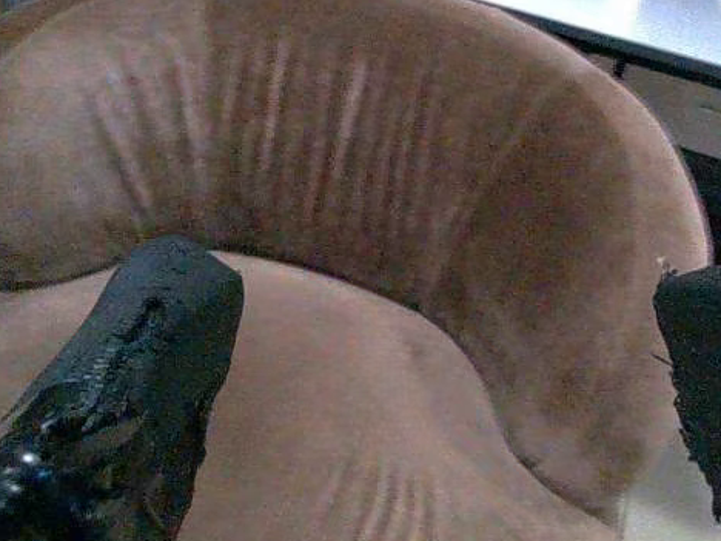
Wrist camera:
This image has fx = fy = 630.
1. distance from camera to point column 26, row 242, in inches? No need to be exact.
29 inches.
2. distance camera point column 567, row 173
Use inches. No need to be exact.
25 inches.
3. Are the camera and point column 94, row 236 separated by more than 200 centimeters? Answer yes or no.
No.
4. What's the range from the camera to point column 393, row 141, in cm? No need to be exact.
75 centimeters.
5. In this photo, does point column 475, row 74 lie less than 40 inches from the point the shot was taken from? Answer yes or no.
Yes.
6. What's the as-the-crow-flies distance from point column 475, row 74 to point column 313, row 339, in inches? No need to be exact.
14 inches.
